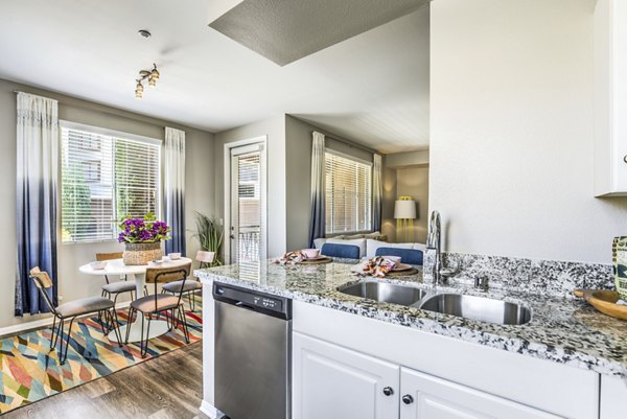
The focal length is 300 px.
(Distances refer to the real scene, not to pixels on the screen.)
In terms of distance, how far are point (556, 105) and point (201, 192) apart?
468 centimetres

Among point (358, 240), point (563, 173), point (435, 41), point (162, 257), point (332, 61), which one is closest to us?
point (563, 173)

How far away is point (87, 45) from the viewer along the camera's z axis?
243 cm

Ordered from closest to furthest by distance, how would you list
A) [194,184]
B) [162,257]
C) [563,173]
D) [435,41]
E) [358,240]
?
1. [563,173]
2. [435,41]
3. [162,257]
4. [358,240]
5. [194,184]

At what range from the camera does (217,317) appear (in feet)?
5.65

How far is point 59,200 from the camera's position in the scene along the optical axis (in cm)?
345

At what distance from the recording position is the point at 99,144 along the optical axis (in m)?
3.81

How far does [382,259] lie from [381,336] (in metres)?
0.71

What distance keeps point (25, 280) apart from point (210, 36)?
3.20 meters

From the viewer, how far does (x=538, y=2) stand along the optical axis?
1370 millimetres

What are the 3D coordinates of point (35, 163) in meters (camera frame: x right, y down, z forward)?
(-3.02, -0.50, 3.20)

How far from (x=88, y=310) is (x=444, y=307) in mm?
2906

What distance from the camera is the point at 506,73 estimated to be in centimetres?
144

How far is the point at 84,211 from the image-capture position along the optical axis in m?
3.66

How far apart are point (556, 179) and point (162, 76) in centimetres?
336

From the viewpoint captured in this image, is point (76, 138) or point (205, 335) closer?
point (205, 335)

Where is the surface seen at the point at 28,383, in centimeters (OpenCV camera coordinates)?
(-212, 130, 220)

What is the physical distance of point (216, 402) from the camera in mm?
1751

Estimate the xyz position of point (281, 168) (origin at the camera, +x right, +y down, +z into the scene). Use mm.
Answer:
(-463, -593, 4297)

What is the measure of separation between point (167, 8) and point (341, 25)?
4.49 ft

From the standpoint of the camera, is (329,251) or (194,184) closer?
(329,251)

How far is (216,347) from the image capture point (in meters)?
1.74

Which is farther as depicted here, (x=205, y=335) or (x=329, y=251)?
(x=329, y=251)
